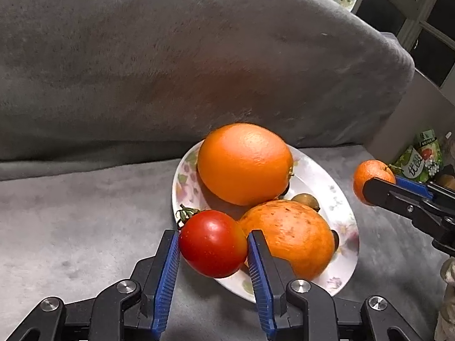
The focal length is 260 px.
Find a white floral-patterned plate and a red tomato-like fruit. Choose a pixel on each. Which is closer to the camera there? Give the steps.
White floral-patterned plate: at (311, 178), depth: about 26.8 cm
Red tomato-like fruit: at (212, 243), depth: about 10.9 cm
Compare the depths: 10.9 < 26.8
Answer: red tomato-like fruit
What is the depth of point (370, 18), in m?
1.142
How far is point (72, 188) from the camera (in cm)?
19.6
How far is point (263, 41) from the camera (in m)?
0.191
